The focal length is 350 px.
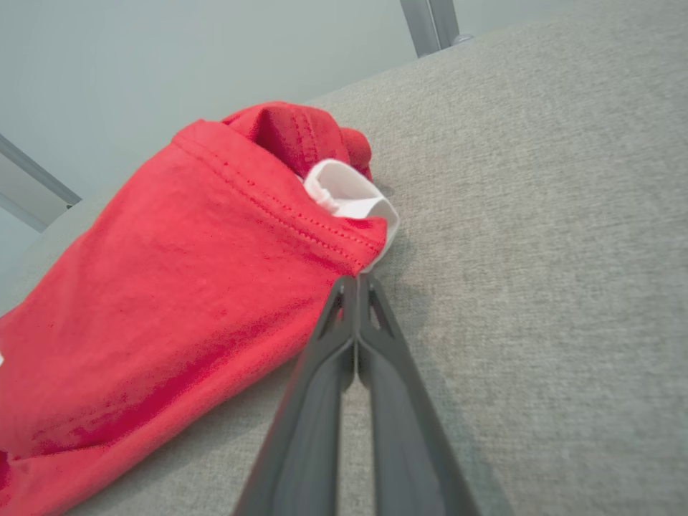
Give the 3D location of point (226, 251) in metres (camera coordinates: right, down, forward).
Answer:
(-0.043, -0.003, 0.129)

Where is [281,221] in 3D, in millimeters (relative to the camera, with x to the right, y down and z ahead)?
(-21, -12, 121)

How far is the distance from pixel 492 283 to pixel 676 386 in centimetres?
5.6

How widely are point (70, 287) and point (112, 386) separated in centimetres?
5.1

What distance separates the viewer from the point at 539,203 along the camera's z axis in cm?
13.8

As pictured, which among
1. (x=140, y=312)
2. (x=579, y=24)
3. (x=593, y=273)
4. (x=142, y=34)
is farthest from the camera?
(x=142, y=34)

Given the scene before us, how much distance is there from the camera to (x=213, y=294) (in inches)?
5.03

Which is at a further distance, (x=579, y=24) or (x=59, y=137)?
(x=59, y=137)

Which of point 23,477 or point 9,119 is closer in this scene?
point 23,477

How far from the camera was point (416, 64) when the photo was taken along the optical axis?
28.1cm

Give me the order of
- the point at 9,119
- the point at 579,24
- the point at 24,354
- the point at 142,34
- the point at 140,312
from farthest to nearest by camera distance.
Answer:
the point at 9,119, the point at 142,34, the point at 579,24, the point at 24,354, the point at 140,312

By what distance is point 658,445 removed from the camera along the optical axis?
0.275ft

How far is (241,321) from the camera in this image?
0.124 metres

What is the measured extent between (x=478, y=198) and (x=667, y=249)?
0.066 metres

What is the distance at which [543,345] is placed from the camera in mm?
108

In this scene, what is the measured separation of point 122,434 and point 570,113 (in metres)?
0.240

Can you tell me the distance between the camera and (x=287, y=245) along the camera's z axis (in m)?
0.124

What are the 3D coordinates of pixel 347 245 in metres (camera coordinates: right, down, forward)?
(0.001, -0.004, 0.118)

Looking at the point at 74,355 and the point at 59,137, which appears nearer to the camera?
the point at 74,355

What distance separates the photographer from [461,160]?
17.1cm

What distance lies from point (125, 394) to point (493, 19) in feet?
2.140

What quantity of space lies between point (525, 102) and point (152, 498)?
0.250 m

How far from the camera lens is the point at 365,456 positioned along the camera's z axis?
112 millimetres
